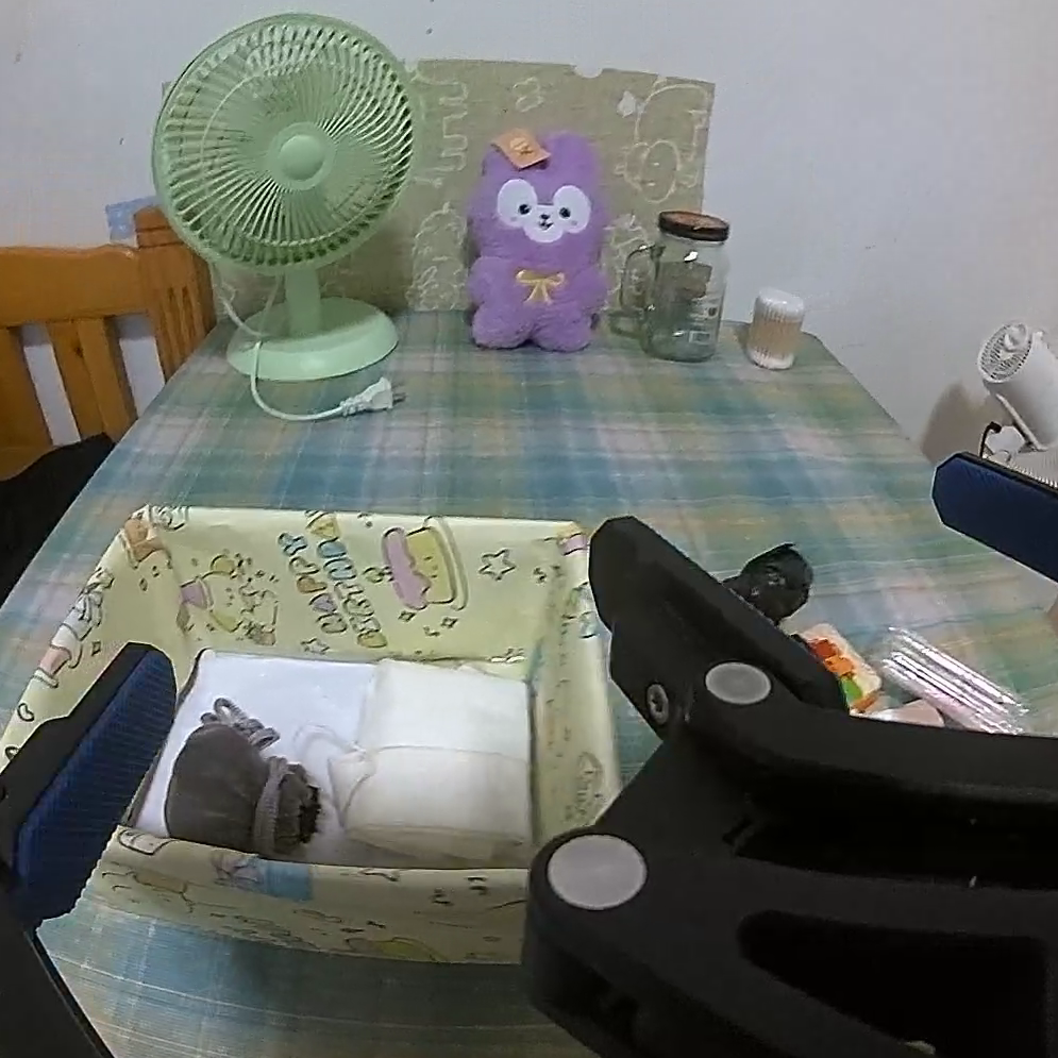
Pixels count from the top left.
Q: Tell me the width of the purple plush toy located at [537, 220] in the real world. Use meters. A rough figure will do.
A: 0.12
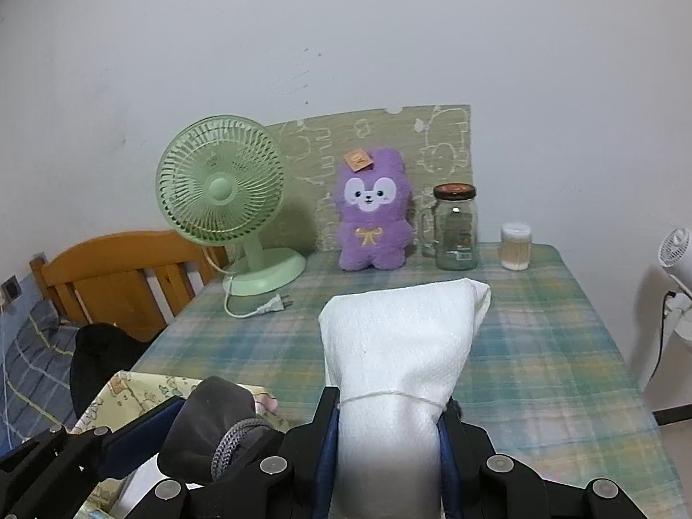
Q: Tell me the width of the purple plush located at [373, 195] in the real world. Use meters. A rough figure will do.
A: 0.12
